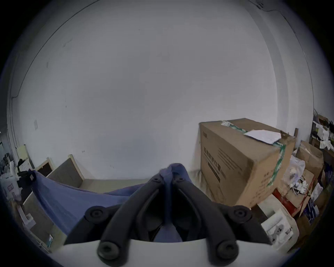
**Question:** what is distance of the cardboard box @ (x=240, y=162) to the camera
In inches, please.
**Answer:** Around 13.3 inches.

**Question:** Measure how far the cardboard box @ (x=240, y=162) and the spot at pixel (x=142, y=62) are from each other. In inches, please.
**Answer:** approx 35.5 inches

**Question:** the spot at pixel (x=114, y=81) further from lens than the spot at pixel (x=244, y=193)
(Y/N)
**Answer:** Y

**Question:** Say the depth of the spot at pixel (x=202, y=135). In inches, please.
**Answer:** Estimated at 32.0 inches.

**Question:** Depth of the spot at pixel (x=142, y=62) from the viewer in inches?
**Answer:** Depth: 24.7 inches.

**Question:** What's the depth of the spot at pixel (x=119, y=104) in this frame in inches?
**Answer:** Depth: 28.7 inches.

